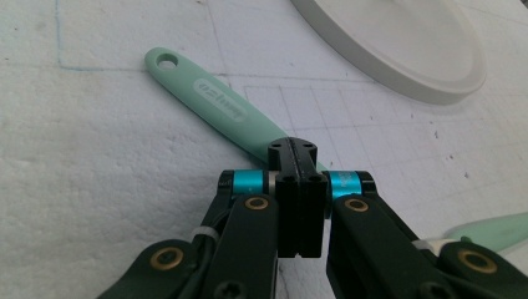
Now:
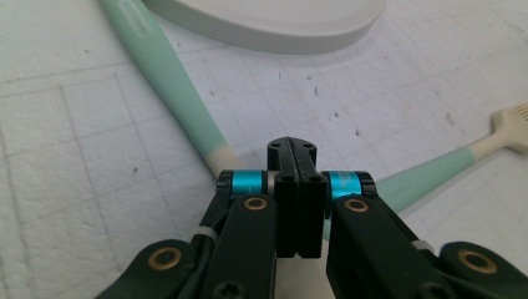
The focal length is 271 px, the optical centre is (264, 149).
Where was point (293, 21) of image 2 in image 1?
[428, 76]
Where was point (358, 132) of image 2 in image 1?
[467, 175]
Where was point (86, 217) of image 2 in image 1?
hidden
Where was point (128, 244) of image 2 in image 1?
hidden
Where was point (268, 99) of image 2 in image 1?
[407, 132]
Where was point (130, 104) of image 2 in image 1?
[322, 112]
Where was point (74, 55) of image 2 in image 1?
[284, 65]
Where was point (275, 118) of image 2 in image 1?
[413, 149]
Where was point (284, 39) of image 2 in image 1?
[421, 88]
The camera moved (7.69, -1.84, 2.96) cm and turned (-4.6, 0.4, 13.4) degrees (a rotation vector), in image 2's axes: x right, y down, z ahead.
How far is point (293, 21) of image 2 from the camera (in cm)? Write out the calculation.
In image 1: (428, 76)
Lens distortion: small
Without the rotation = (428, 76) rotated by (4.6, -0.4, -13.4) degrees = (406, 15)
Disparity in x = 406 - 293 = 113 px
Pixels from centre = 406 - 264 = 142 px
Depth = (focal length * move right - pixels from centre * move ahead) / disparity = (271 * 7.69 - 142 * 2.96) / 113 = (2083.99 - 420.32) / 113 = 1663.67 / 113 = 14.7 cm
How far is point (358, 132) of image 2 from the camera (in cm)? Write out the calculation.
In image 1: (467, 175)
Lens distortion: small
Without the rotation = (467, 175) rotated by (4.6, -0.4, -13.4) degrees = (463, 106)
Disparity in x = 463 - 358 = 105 px
Pixels from centre = 463 - 264 = 199 px
Depth = (focal length * move right - pixels from centre * move ahead) / disparity = (271 * 7.69 - 199 * 2.96) / 105 = (2083.99 - 589.04) / 105 = 1494.95 / 105 = 14.2 cm
